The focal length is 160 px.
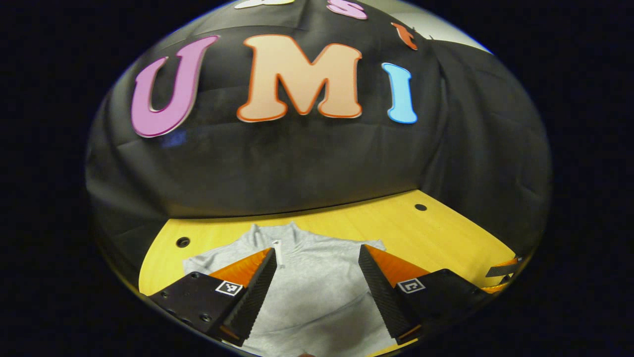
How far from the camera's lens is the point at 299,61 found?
312 millimetres

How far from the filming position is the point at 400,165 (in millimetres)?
552

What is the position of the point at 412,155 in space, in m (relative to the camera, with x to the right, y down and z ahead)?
(0.391, -0.119, 0.555)

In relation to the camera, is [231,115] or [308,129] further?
[308,129]

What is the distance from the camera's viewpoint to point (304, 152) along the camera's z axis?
0.433 meters

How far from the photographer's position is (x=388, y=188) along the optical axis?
0.581 m

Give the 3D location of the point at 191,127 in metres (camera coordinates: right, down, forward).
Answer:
(-0.320, -0.157, 0.291)

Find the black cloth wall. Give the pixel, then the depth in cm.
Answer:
[307,163], 45.0 cm

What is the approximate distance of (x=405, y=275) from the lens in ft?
0.247

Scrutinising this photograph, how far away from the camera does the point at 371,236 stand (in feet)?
1.279

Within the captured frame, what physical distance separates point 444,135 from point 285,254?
90.9 centimetres

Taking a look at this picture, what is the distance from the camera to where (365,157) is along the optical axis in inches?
19.40

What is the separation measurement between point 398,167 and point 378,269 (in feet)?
1.819

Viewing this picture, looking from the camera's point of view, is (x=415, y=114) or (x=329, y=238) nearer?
(x=329, y=238)

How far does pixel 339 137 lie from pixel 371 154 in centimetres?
13.4

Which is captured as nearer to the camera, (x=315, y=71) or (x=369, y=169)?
(x=315, y=71)

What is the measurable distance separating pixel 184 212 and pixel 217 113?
0.379 metres

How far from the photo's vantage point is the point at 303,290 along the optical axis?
0.718 feet
